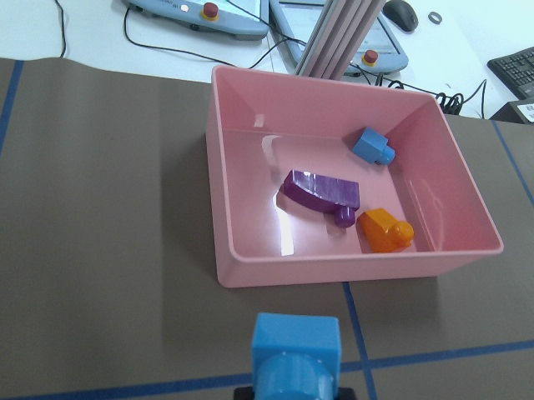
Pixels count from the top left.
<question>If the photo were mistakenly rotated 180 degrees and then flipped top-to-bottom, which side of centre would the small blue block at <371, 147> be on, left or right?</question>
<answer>left</answer>
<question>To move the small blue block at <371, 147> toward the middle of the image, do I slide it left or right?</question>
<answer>left</answer>
